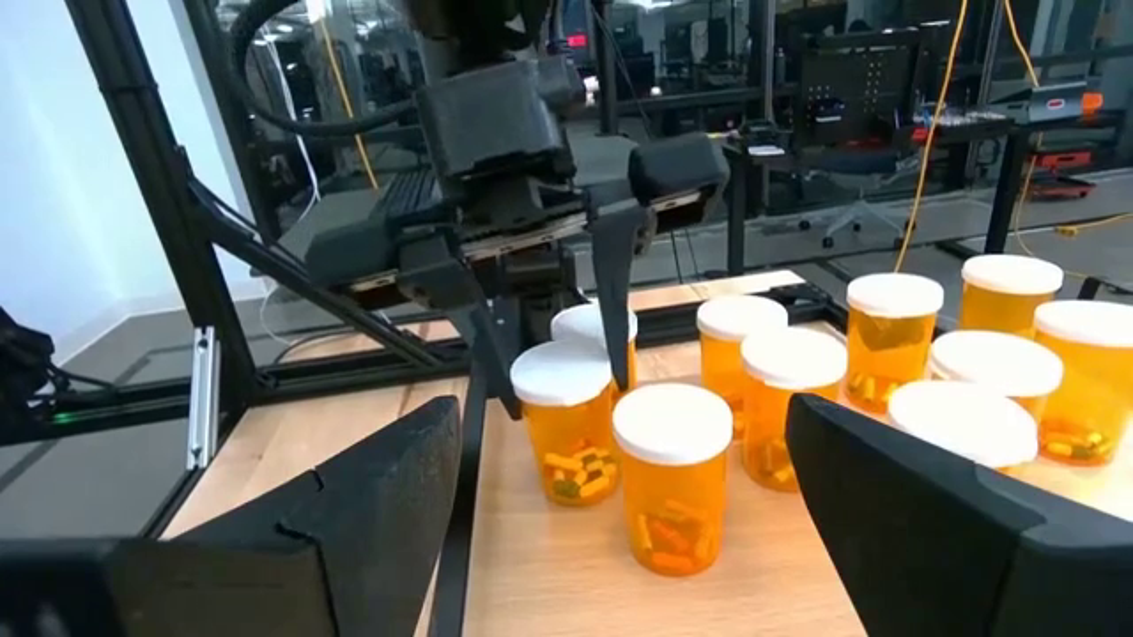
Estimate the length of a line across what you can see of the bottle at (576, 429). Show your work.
Actual size ≈ 7.9 cm
Endpoints: (552, 342), (597, 500)
Apparent size = √((597 − 552)² + (500 − 342)²) = 164 px
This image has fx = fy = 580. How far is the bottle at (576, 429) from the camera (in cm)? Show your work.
Depth = focal length × actual size / apparent size = 580 × 7.9 / 164 = 27.9 cm
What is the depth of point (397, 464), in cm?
7.7
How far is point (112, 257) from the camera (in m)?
3.273
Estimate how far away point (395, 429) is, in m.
0.089
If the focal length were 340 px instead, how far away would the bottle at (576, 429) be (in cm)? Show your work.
Depth = focal length × actual size / apparent size = 340 × 7.9 / 164 = 16.4 cm
